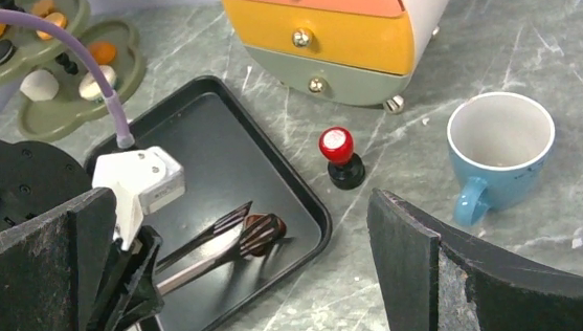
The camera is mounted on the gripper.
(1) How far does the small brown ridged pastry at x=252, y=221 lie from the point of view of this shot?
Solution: 0.508 m
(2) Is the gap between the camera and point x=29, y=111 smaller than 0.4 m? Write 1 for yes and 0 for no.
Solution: 0
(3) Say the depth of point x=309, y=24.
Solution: 0.469 m
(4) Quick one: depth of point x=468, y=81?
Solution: 0.560 m
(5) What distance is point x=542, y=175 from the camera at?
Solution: 0.476 m
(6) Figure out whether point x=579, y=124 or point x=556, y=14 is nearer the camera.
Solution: point x=579, y=124
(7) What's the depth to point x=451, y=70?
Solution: 0.574 m
